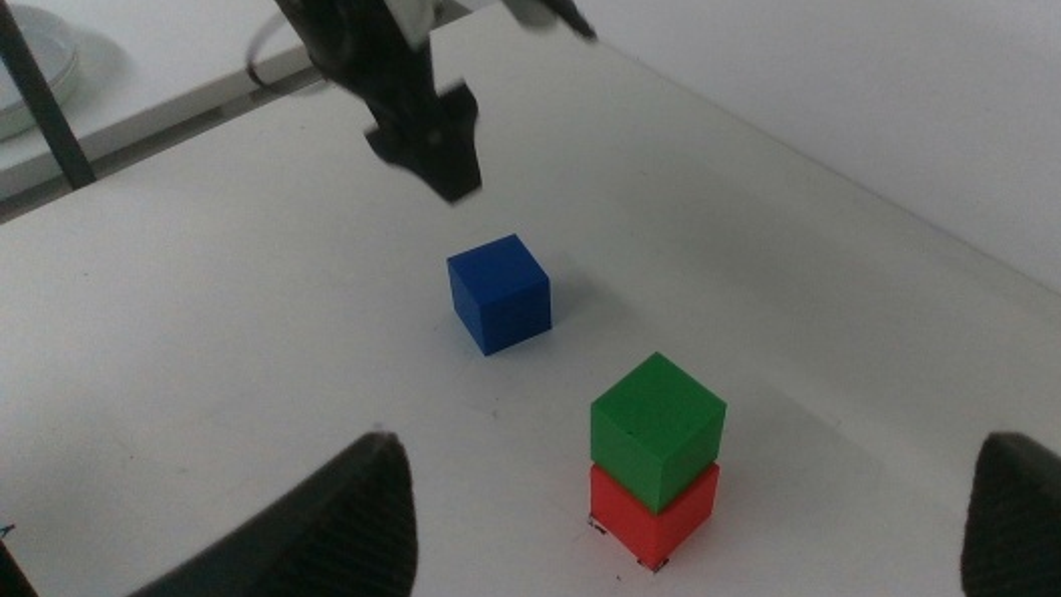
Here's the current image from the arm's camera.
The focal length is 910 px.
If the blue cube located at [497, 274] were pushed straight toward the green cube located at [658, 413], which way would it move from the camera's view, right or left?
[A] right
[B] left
A
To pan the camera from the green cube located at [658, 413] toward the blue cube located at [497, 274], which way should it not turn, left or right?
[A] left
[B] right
B
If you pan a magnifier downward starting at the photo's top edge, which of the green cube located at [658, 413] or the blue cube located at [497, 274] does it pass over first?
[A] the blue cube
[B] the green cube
A
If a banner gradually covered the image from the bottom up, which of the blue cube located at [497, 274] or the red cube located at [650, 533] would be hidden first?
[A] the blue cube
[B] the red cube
B
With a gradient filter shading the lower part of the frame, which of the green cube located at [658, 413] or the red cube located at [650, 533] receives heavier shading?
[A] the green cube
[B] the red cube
B
